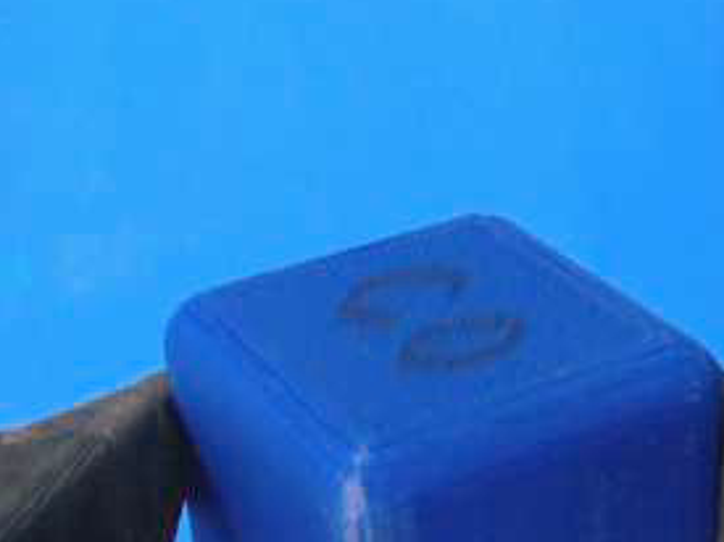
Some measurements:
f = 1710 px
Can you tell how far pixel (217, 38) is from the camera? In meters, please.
0.452 m
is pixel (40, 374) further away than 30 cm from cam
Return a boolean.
true
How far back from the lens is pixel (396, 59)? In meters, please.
0.459 m
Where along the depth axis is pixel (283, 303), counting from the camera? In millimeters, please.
162 mm
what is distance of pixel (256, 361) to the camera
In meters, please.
0.152 m
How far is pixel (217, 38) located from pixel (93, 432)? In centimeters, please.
32.9 cm
